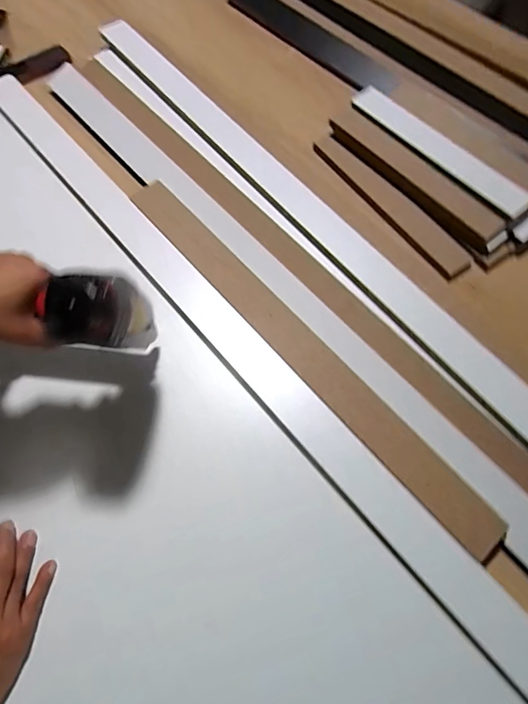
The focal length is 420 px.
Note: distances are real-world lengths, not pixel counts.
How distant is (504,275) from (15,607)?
0.658 meters

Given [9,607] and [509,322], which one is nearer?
[9,607]

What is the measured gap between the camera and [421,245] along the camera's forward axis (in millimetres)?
589

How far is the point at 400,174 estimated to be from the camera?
0.618 meters

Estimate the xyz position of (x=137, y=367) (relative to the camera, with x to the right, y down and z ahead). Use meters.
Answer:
(-0.149, 0.019, 0.498)

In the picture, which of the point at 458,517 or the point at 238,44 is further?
the point at 238,44

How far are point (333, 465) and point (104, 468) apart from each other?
9.63 inches

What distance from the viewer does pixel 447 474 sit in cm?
43.8

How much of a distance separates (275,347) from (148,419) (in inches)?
6.56

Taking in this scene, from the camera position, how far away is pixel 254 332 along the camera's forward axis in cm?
50.5

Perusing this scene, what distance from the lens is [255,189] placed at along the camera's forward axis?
0.618m

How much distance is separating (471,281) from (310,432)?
309 millimetres

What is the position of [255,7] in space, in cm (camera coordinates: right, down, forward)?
(-1.7, -66.5, 81.8)

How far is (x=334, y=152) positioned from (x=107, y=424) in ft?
1.680

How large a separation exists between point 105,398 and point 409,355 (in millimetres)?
355

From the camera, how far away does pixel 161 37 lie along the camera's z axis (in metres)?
0.867

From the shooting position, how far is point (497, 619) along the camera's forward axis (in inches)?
15.08

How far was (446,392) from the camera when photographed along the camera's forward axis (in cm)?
46.4

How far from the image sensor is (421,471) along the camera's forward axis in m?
0.440

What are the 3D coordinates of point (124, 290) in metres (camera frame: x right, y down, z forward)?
(-0.117, -0.051, 0.356)

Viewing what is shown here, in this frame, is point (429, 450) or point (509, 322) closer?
point (429, 450)

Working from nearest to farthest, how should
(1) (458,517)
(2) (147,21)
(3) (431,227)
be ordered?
(1) (458,517) < (3) (431,227) < (2) (147,21)

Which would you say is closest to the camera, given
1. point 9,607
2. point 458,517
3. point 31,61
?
point 9,607
